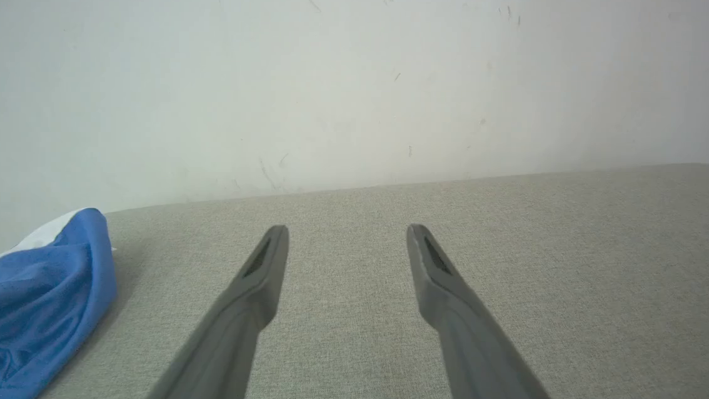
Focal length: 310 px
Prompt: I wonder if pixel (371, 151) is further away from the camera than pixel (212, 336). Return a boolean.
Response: True

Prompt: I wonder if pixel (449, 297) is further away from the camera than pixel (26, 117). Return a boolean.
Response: False

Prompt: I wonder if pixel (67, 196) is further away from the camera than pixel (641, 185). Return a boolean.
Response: True

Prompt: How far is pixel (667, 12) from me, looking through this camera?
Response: Around 43.5 centimeters.

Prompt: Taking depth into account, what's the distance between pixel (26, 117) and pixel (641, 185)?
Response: 93.4 centimeters or so.

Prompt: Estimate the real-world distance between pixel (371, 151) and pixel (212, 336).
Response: 49.9 centimeters or so.

